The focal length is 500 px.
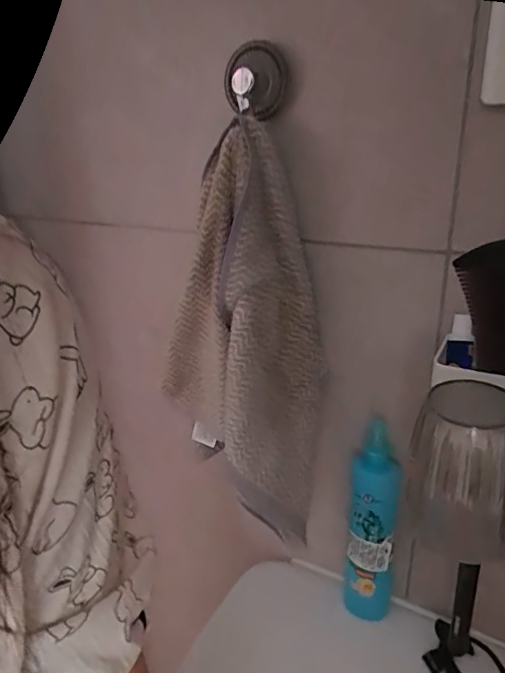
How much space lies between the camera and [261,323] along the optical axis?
1.313 ft

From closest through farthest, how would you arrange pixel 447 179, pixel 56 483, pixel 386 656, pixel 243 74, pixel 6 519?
pixel 6 519
pixel 56 483
pixel 447 179
pixel 243 74
pixel 386 656

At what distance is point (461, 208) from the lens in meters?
0.422

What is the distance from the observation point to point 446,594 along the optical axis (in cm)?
46.3

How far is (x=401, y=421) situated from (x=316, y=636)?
0.765 feet

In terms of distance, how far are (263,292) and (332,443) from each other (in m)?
0.158

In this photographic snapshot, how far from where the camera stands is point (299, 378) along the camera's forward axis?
1.436ft

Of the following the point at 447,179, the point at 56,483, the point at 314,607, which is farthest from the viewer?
the point at 314,607

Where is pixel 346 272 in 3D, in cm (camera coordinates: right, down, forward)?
(8.0, -5.5, 42.4)

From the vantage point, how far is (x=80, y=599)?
0.757 ft

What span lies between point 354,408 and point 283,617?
230mm

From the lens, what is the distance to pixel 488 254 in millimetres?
284

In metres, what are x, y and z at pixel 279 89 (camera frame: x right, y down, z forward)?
(0.020, -0.183, 0.371)

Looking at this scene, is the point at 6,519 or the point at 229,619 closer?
the point at 6,519

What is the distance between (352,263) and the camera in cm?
41.7

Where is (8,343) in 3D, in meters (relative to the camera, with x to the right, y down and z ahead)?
(-0.085, 0.002, 0.176)

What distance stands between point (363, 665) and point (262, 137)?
464 mm

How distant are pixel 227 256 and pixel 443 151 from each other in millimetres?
163

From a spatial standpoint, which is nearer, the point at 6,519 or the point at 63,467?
the point at 6,519

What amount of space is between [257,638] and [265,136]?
1.468ft

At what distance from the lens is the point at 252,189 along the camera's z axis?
384 millimetres

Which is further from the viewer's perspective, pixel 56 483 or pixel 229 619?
pixel 229 619

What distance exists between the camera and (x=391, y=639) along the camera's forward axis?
0.476m
